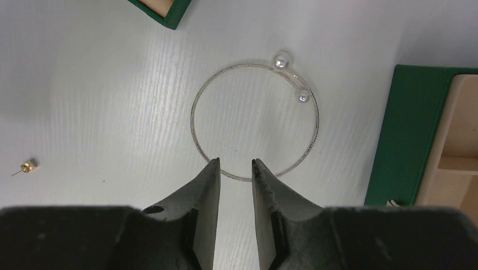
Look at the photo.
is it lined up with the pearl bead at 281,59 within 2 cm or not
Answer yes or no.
No
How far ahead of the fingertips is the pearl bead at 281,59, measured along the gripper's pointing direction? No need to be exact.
Looks like 8 cm.
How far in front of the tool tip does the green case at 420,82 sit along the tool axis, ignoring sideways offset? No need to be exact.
Still 5 cm.
